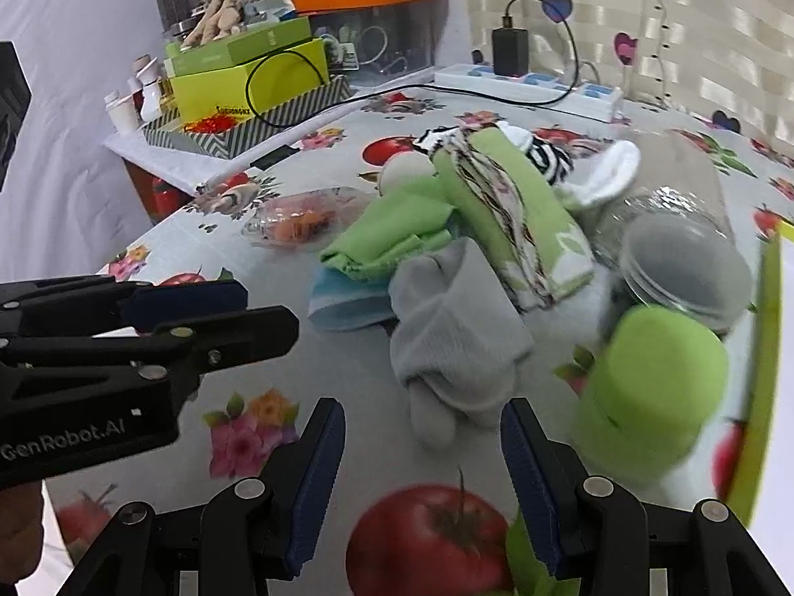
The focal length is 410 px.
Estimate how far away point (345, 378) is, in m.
0.204
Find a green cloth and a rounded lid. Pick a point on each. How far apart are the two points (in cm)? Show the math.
Green cloth: pixel (405, 224), depth ≈ 20.5 cm
Rounded lid: pixel (678, 263), depth ≈ 15.6 cm
Offset across the image ≈ 12.5 cm
Depth offset = 20.5 − 15.6 = 4.9 cm
Straight-line distance = √(offset across the image² + depth offset²) = √(12.5² + 4.9²) = 13.4 cm
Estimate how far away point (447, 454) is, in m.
0.171
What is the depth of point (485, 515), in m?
0.149
